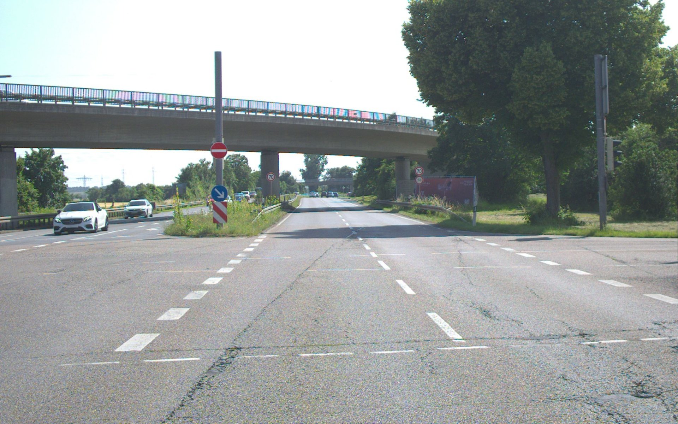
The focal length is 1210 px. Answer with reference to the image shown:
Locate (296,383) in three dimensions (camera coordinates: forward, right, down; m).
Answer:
(9.66, -0.33, 1.40)

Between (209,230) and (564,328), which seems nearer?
(564,328)

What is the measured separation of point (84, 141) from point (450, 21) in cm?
3273

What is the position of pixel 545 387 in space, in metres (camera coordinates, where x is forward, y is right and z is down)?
(9.48, 1.64, 1.40)

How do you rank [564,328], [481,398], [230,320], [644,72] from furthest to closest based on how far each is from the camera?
[644,72] → [230,320] → [564,328] → [481,398]

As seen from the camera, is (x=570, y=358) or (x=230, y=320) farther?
(x=230, y=320)

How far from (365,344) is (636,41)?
40.8 meters

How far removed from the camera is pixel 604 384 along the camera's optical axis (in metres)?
9.66

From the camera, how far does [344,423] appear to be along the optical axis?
26.2 ft

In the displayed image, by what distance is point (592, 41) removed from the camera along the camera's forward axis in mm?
49966

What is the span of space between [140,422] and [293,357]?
3303mm

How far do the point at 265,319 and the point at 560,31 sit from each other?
39.3 meters

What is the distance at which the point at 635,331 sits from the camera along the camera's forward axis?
13.1 metres

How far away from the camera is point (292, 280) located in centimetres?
2096

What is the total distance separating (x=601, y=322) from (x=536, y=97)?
37.0 meters

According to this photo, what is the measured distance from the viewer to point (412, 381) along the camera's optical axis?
9819 mm

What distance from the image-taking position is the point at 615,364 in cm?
1076

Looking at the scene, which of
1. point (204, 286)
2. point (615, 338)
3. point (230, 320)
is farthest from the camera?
point (204, 286)

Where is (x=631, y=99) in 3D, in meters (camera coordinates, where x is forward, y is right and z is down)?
(49.20, 12.00, -4.37)

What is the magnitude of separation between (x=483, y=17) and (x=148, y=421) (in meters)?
44.9

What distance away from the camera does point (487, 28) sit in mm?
50696

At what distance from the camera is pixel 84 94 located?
71331 mm

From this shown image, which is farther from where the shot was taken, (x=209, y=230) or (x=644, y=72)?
(x=644, y=72)
